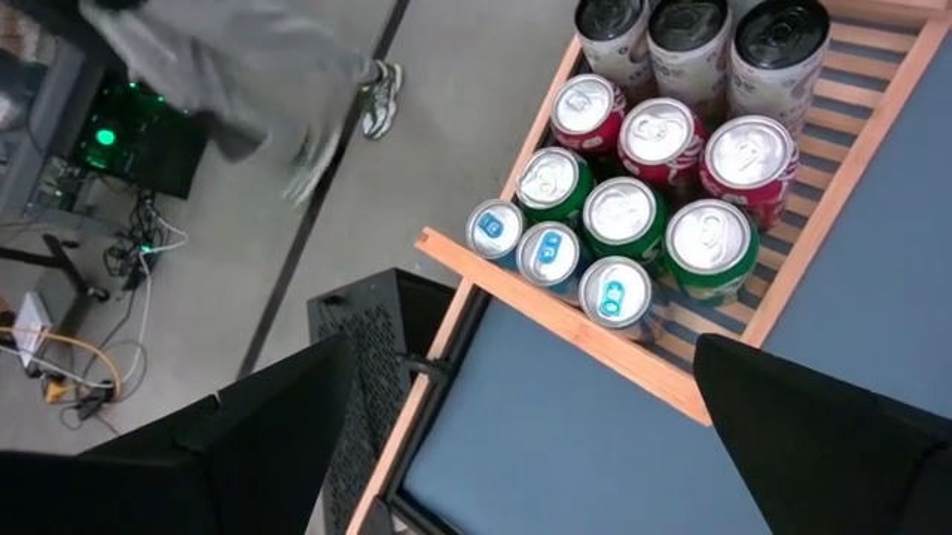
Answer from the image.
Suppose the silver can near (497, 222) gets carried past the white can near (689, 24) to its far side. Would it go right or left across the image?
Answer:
right
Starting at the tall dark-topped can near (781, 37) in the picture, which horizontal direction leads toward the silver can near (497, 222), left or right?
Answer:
left
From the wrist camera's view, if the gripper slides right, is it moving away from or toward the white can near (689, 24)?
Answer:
toward
